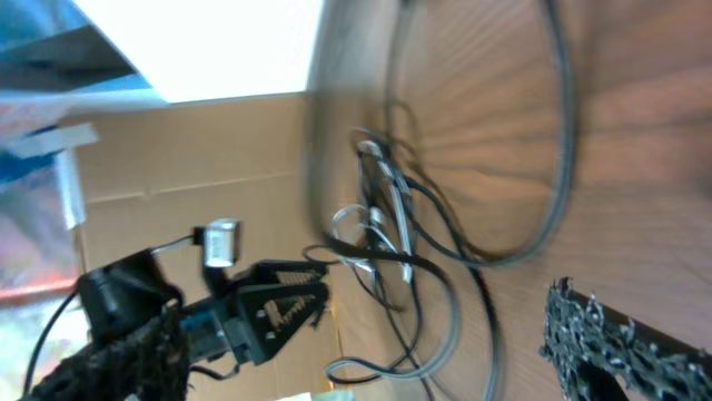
Question: Say the depth of pixel 217,26. Round it.
Answer: 61 cm

Question: I'd like to know the distance between pixel 391,338 and pixel 614,183. Round it.
Answer: 37 cm

Question: How much is the distance from pixel 217,26 to pixel 602,228? Round it.
Answer: 65 cm

Question: From the camera, how far is pixel 86,36? Round it.
Answer: 71 cm

